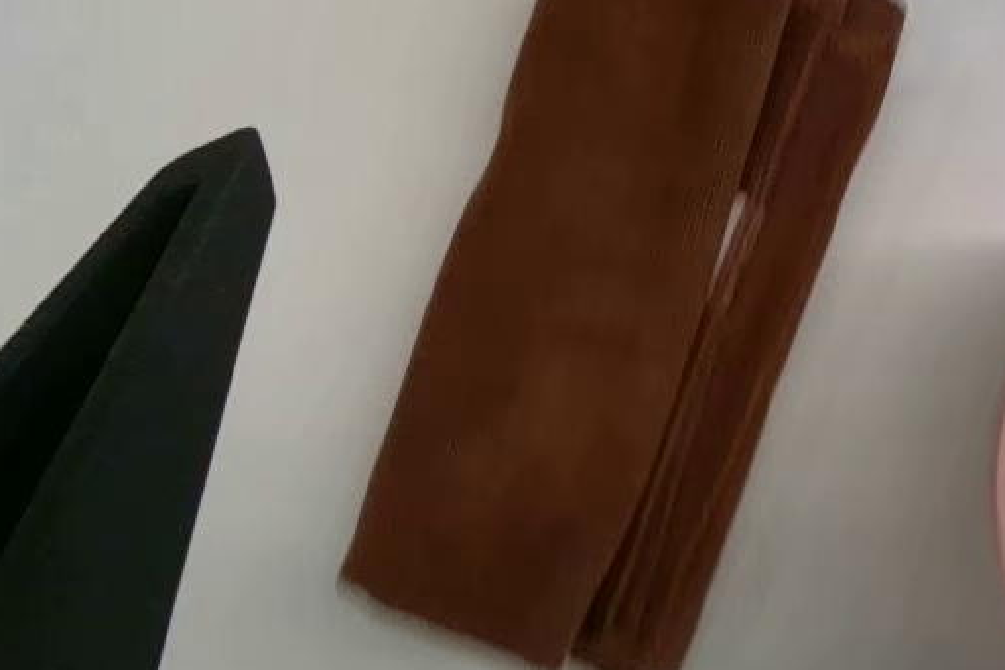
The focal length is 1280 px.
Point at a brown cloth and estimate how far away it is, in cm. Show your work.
Position in the image: (706, 52)
Endpoints: (462, 219), (793, 335)
Size in the image = √((793 - 462)² + (335 - 219)²) = 351 px
Actual size ≈ 8.3 cm
Depth = focal length × actual size / size in the image = 1280 × 8.3 / 351 = 30.3 cm
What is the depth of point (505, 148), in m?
0.304
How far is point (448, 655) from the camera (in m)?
0.316
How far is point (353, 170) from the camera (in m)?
0.332
